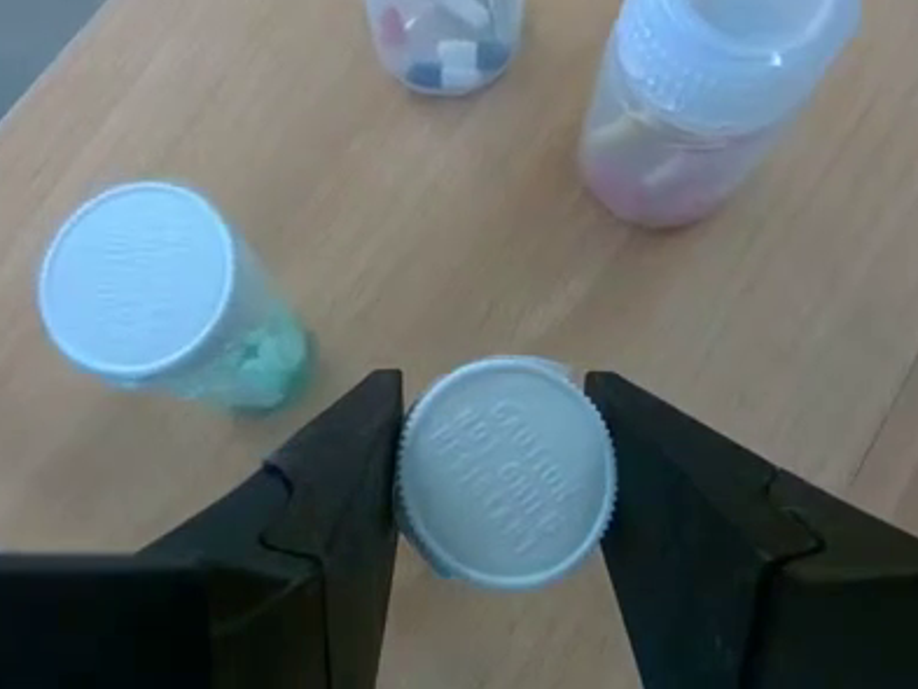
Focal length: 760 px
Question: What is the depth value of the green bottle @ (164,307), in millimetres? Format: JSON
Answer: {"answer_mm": 98}

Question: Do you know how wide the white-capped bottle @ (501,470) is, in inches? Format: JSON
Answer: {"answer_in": 1.0}

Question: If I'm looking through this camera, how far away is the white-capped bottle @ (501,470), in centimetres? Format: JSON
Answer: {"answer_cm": 8.7}

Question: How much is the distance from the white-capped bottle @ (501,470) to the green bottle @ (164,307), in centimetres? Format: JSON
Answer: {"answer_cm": 4.7}

